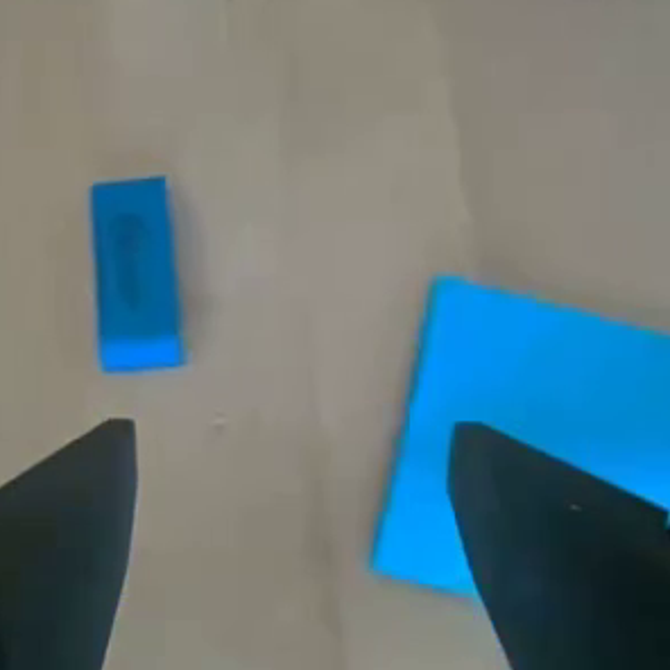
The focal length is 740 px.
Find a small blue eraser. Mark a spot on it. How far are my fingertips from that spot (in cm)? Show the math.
Where the fingertips would meet: pixel (307, 463), depth ≈ 10.9 cm
Small blue eraser: pixel (139, 308), depth ≈ 18.4 cm
Ahead = object depth - fingertip depth = 18.4 - 10.9 = 7.5 cm
Right of the fingertips ≈ -3.5 cm
Down from the fingertips ≈ -2.6 cm
Distance = √(ahead² + right² + down²) = √(7.5² + (-3.5)² + (-2.6)²) = 8.7 cm
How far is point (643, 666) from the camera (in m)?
0.064
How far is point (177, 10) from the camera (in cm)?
20.9
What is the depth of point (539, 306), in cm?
18.3
